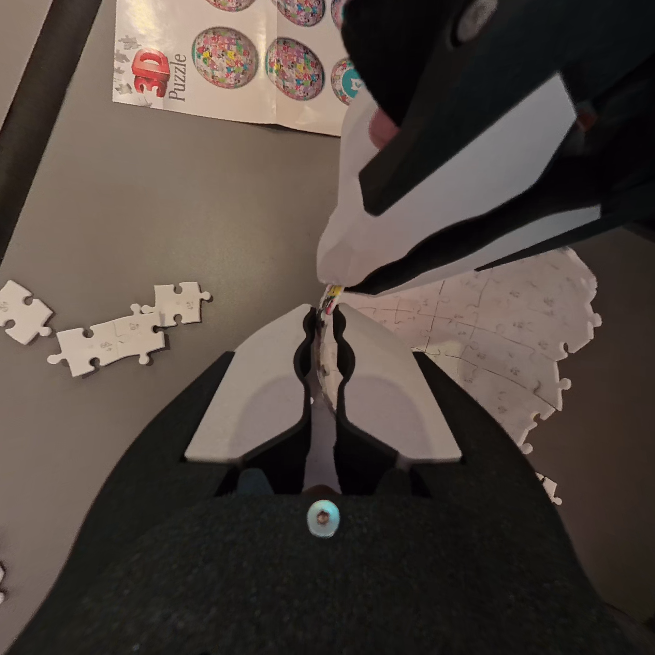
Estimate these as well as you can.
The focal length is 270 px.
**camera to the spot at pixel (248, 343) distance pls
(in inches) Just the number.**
4

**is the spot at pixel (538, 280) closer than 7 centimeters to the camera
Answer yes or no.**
no

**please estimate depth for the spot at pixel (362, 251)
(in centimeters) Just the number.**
9

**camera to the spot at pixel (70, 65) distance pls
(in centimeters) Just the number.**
18

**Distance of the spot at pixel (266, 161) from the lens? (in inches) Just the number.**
8

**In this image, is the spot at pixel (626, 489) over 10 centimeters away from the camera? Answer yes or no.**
yes

